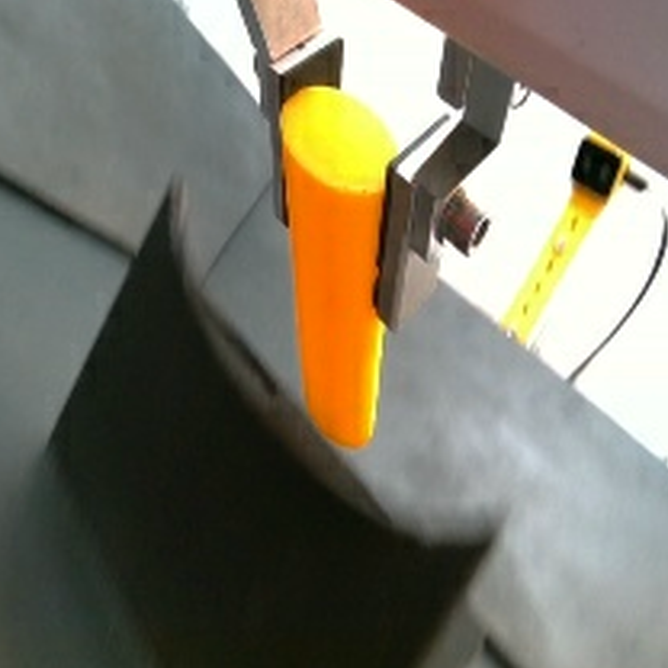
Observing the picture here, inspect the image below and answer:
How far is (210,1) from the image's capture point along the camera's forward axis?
35.12 inches

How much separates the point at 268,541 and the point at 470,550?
1.81 inches

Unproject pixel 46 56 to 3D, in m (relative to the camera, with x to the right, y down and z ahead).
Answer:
(-0.197, -0.143, 0.339)

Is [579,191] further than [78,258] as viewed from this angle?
Yes

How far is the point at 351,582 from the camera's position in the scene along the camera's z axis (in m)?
0.104

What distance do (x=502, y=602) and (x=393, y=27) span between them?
59.4 centimetres

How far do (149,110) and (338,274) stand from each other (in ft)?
1.168

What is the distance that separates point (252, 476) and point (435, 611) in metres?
0.048

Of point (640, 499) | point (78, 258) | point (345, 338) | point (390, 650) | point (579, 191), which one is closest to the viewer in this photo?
point (390, 650)

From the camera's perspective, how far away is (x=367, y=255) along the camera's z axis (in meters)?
0.123

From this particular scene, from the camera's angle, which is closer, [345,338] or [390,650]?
[390,650]

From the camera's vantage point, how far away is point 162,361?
14.2 centimetres

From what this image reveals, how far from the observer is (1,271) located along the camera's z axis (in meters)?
0.223

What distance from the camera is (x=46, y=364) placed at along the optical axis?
0.630ft

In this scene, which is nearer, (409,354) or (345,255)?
(345,255)

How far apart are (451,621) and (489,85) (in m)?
0.079

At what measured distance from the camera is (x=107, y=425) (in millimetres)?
148

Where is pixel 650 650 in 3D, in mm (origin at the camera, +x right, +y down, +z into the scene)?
(185, 139, 295)

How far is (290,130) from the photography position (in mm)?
120

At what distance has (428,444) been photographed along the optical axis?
0.370 m

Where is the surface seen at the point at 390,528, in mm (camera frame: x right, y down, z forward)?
(11, 30, 103)

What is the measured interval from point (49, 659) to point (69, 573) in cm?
2.3

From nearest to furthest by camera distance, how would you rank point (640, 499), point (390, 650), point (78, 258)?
point (390, 650)
point (78, 258)
point (640, 499)
